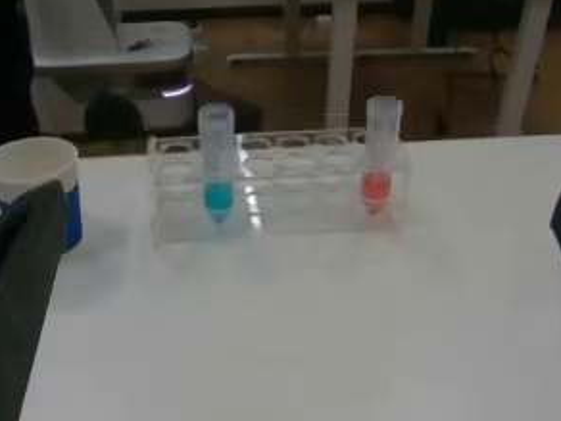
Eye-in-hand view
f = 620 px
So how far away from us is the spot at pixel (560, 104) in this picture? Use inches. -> About 100.7 inches.
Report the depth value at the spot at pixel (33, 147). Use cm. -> About 53.7 centimeters.
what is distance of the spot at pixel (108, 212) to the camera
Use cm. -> About 60.8 centimeters.
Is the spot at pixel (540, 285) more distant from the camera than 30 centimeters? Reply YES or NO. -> YES.
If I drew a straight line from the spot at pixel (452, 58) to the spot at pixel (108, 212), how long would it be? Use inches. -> About 104.2 inches.
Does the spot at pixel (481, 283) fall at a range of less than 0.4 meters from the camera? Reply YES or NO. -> NO.
